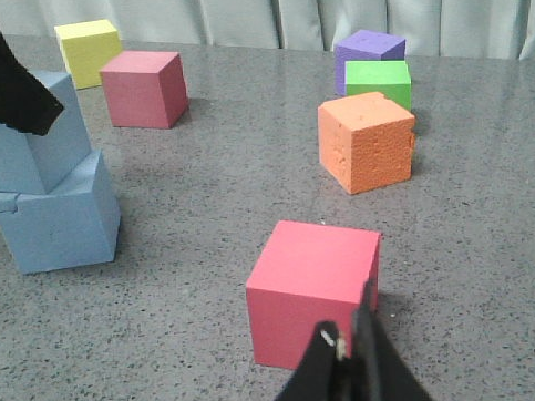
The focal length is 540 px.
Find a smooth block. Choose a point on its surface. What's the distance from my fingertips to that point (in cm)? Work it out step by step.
Where the fingertips would meet: pixel (352, 361), depth ≈ 11.7 cm
Smooth block: pixel (144, 81), depth ≈ 53.8 cm
Forward = object depth - fingertip depth = 53.8 - 11.7 = 42.1 cm
Right of the fingertips ≈ -19.3 cm
Down from the fingertips ≈ -16.0 cm
Total distance = √(forward² + right² + down²) = √(42.1² + (-19.3)² + (-16.0)²) = 49.0 cm
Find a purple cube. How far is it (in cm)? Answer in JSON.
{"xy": [366, 44], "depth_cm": 59.9}
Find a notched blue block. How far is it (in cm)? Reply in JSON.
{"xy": [62, 229], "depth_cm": 36.8}
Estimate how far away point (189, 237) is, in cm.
41.4
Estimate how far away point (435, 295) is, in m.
0.360
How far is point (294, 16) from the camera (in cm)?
74.3
